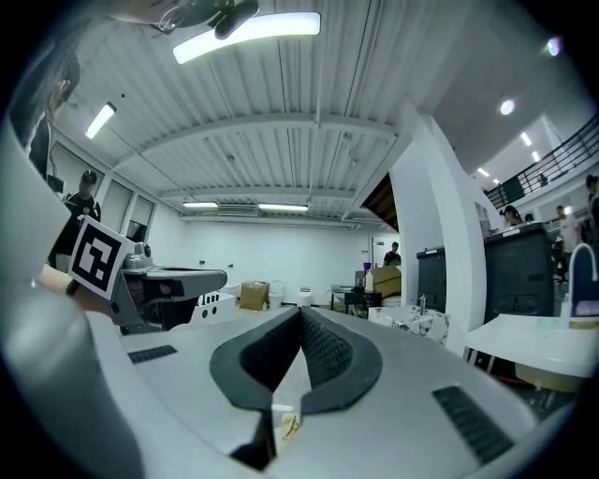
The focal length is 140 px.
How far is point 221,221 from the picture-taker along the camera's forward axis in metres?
4.587

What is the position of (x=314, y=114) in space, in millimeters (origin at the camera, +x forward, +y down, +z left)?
(1379, -1477, -159)

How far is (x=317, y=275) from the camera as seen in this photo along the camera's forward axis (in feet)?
13.715

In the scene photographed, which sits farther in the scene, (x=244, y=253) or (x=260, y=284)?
(x=244, y=253)

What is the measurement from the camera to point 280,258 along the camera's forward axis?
14.111 feet

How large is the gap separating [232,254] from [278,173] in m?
3.087

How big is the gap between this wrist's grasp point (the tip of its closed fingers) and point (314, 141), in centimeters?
197.5

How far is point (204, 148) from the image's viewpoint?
190.1cm

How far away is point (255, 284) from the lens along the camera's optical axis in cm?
343.7

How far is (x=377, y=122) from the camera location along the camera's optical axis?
1377 millimetres

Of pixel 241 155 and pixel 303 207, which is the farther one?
pixel 303 207

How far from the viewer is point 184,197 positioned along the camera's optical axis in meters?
3.236

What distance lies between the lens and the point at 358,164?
220.8 centimetres

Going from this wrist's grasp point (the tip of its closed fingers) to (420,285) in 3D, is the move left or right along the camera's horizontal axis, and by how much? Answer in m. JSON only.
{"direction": "right", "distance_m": 1.315}

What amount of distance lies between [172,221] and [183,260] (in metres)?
1.475

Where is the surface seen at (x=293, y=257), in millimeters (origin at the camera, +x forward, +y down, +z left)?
(4312, 652, 231)

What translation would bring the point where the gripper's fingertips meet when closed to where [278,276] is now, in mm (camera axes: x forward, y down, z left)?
(4061, 1160, 677)

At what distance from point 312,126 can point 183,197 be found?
12.639 ft

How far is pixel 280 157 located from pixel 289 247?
2.754 m

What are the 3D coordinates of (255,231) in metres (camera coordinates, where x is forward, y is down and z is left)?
(4.512, -0.173, 1.482)

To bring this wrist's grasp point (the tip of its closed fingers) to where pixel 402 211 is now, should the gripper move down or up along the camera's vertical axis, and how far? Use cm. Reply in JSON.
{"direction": "up", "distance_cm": 38.4}

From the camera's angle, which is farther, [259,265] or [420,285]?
[259,265]

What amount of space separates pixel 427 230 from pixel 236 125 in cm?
283.4

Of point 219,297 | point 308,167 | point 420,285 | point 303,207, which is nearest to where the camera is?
point 420,285

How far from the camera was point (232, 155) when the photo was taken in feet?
7.058

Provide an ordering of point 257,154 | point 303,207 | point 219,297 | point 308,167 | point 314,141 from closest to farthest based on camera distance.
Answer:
point 314,141, point 219,297, point 257,154, point 308,167, point 303,207

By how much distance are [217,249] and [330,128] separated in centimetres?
468.0
